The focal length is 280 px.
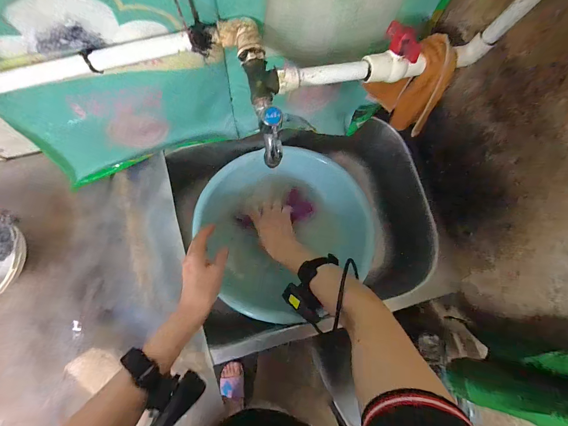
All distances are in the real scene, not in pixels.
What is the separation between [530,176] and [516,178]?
0.056 feet

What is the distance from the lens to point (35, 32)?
11.13 inches

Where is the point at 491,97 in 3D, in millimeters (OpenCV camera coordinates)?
(299, -167, 402)

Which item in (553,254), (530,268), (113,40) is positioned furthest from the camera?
(530,268)

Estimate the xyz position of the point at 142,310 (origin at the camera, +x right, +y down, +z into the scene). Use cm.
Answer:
(-22.4, 15.4, 44.1)

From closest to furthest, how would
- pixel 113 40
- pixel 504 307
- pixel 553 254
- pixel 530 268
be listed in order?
1. pixel 113 40
2. pixel 553 254
3. pixel 530 268
4. pixel 504 307

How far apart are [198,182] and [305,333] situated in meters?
0.334

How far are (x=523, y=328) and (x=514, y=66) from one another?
1.473ft

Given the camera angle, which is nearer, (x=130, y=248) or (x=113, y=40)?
(x=113, y=40)

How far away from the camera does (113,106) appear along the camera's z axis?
0.393 metres

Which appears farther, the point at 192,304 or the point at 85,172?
the point at 85,172

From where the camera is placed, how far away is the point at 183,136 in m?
0.498

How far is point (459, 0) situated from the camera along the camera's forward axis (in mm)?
377

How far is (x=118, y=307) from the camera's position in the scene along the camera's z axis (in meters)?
0.441

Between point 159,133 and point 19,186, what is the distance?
0.868ft

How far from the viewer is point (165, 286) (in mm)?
452

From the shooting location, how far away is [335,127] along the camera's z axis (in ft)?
1.800

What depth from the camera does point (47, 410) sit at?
410mm

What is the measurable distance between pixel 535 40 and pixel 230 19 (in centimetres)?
35.5

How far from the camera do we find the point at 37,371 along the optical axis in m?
0.420

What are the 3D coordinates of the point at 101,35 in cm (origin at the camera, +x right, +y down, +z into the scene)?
(-19.7, -19.2, 30.1)

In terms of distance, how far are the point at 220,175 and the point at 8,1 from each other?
343 millimetres
